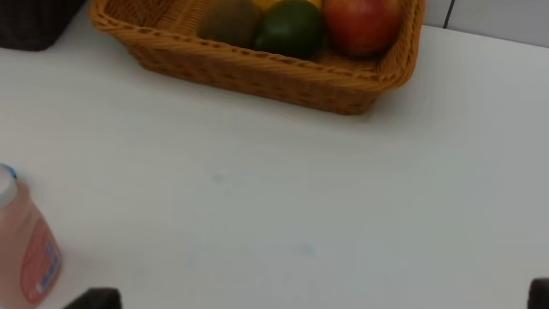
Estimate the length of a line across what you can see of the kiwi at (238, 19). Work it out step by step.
Actual span ≈ 5.1 cm
Endpoints: (204, 12), (257, 23)
Span in the image = √((257 - 204)² + (23 - 12)²) = 54 px
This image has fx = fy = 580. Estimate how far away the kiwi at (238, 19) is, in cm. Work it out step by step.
Distance from the camera = focal length · actual span / span in the image = 580 · 5.1 / 54 = 54.8 cm
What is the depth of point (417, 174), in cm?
51.9
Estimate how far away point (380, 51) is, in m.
0.590
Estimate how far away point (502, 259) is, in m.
0.464
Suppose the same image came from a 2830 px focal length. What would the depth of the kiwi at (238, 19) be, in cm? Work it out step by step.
Distance from the camera = focal length · actual span / span in the image = 2830 · 5.1 / 54 = 267.3 cm
